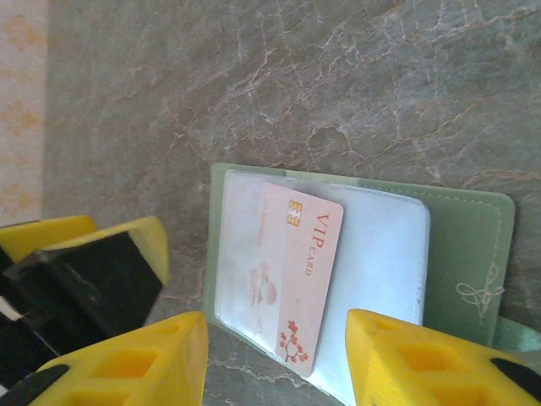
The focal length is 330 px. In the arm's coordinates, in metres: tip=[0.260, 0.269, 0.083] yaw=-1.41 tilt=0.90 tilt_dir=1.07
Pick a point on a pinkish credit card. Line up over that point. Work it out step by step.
Pinkish credit card: pixel (304, 271)
Spot straight below the gripper: (375, 292)
Offset right in the image ~ -0.036 m
Offset up in the image ~ 0.004 m
Image right, in the arm's axes = (cos(yaw), sin(yaw)) = (cos(-1.41), sin(-1.41)) = (0.160, -0.987)
Image up, in the arm's axes = (-sin(yaw), cos(yaw)) = (0.987, 0.160)
Move = offset right * image right + offset up * image up = -0.036 * (0.160, -0.987) + 0.004 * (0.987, 0.160) = (-0.002, 0.036) m
New position = tip + move = (0.260, 0.269) + (-0.002, 0.036) = (0.258, 0.305) m
Distance to move = sqrt((-0.002)**2 + 0.036**2) = 0.036 m
Lined up before moving (within 0.02 m)? 0.036 >= 0.02, so no
